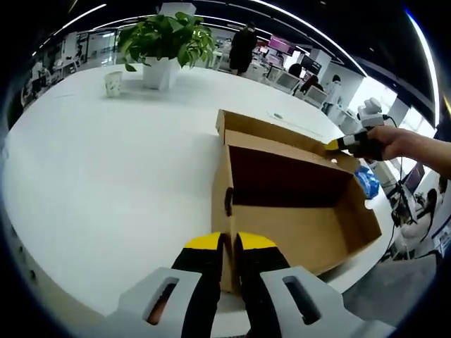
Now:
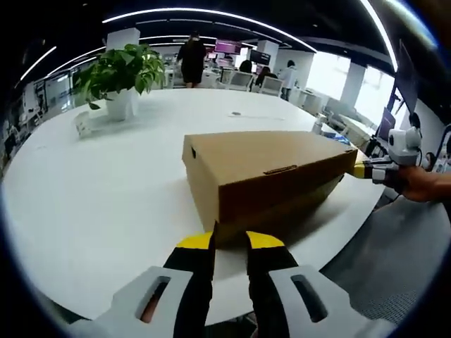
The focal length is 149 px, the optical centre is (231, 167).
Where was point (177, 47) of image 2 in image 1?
[231, 33]
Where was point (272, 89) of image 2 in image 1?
[315, 100]
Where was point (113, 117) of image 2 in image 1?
[147, 83]
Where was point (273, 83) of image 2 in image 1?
[317, 94]
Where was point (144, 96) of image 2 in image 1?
[185, 71]
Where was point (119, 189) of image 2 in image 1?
[129, 164]
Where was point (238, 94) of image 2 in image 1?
[281, 94]
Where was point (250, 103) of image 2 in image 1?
[291, 108]
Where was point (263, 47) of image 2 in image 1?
[316, 56]
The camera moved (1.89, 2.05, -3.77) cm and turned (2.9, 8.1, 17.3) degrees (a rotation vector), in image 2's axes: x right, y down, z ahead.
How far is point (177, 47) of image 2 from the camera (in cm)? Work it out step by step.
Same point in image 1: (231, 33)
Lens distortion: too large to triangulate
Estimated depth ≈ 438.8 cm
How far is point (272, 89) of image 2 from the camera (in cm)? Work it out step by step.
Same point in image 1: (315, 100)
Lens distortion: too large to triangulate
Estimated depth ≈ 290.4 cm
